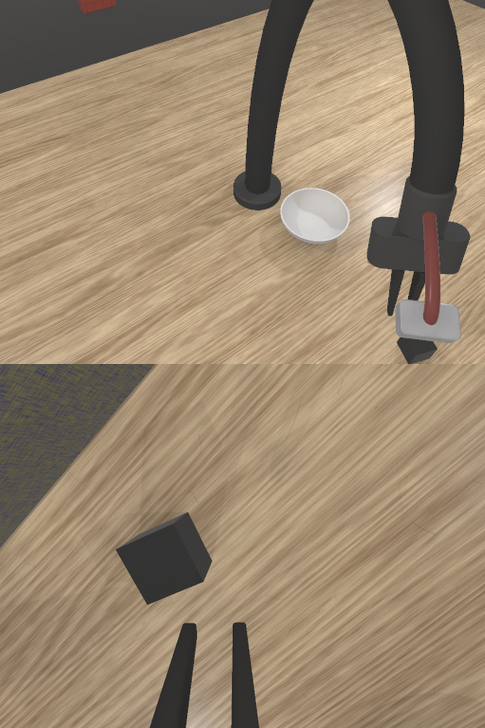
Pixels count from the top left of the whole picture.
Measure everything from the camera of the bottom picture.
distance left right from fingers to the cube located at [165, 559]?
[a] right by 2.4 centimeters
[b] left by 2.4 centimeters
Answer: [b]
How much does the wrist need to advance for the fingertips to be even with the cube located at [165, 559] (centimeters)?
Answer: 2.0 centimeters
